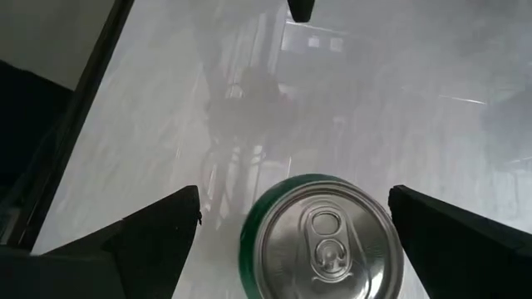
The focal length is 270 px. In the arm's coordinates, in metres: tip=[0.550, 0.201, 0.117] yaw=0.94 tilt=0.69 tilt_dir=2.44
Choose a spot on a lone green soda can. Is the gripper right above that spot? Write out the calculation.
Lone green soda can: at (320, 242)
Where the gripper would land: (295, 197)
Offset right in the image: about 0.009 m
Offset up in the image: about -0.017 m
Image right, in the arm's axes = (cos(yaw), sin(yaw)) = (cos(0.94), sin(0.94)) = (0.590, 0.808)
Image up, in the arm's axes = (-sin(yaw), cos(yaw)) = (-0.808, 0.590)
Move = offset right * image right + offset up * image up = 0.009 * (0.590, 0.808) + (-0.017) * (-0.808, 0.590) = (0.019, -0.003) m
New position = tip + move = (0.550, 0.201) + (0.019, -0.003) = (0.569, 0.198) m
Distance to move = sqrt(0.019^2 + (-0.003)^2) = 0.019 m
Lined up (within 0.02 m)? 0.019 < 0.02, so yes
